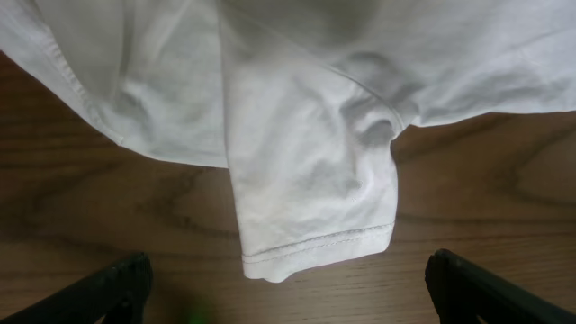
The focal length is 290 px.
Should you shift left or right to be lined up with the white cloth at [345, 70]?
right

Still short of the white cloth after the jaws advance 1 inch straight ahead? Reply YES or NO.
YES

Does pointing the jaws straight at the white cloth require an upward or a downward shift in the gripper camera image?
up

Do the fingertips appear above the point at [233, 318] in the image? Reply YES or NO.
YES

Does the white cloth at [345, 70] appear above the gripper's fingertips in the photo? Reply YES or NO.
YES

